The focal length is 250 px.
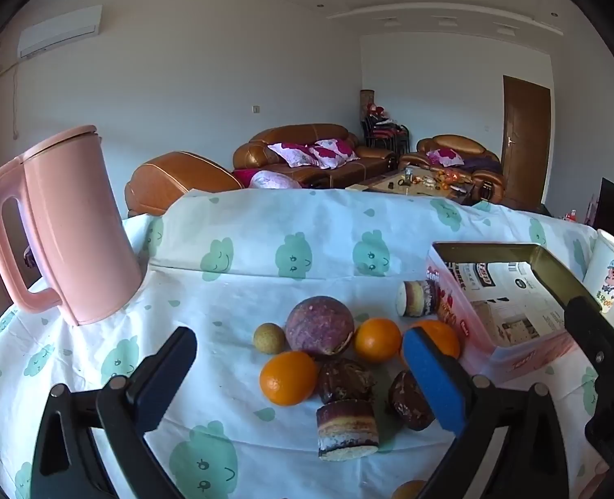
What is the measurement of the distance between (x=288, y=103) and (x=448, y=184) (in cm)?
217.9

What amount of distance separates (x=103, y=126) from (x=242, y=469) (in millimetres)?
2352

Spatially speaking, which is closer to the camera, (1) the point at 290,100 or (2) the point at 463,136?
(1) the point at 290,100

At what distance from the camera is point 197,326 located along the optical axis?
0.209 metres

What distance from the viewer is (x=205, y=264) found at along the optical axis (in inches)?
11.81

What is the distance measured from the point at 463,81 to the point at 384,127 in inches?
67.51

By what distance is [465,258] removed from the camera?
253 millimetres

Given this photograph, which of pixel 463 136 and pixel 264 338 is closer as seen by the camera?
pixel 264 338

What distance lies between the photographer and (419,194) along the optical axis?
61.78 inches

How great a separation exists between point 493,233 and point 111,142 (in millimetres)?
2387

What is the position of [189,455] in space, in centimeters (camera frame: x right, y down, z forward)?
(-7.3, 12.9, 10.4)

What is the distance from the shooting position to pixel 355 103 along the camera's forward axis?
3826 millimetres

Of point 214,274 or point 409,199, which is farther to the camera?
point 409,199

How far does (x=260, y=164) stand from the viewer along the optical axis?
91.48 inches

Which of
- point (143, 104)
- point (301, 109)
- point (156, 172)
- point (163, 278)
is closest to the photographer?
point (163, 278)

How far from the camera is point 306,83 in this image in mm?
2920

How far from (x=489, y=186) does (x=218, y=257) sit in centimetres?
337.0

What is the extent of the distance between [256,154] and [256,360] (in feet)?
8.000

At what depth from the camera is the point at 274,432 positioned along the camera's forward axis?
0.415 feet

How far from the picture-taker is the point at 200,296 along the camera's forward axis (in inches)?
9.74

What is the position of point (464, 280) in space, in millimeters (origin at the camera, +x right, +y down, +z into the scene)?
(182, 34, 246)

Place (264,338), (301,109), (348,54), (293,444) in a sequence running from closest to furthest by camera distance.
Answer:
(293,444)
(264,338)
(301,109)
(348,54)

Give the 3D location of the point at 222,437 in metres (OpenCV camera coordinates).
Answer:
(-0.053, 0.120, 0.120)
